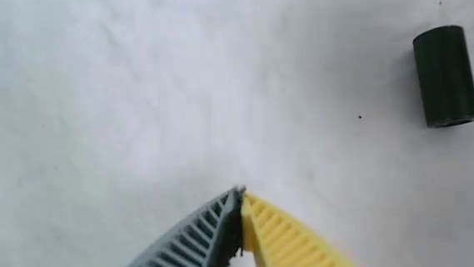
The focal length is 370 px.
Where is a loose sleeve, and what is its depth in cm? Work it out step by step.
Position in the image: (446, 75)
Opposite edges: (435, 28), (454, 125)
Size in the image = √((454 - 435)² + (125 - 28)²) = 99 px
True size ≈ 3.8 cm
Distance = focal length · true size / size in the image = 370 · 3.8 / 99 = 14.2 cm
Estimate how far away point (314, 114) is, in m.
0.156
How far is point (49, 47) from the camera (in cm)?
17.3
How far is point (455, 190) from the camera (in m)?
0.145
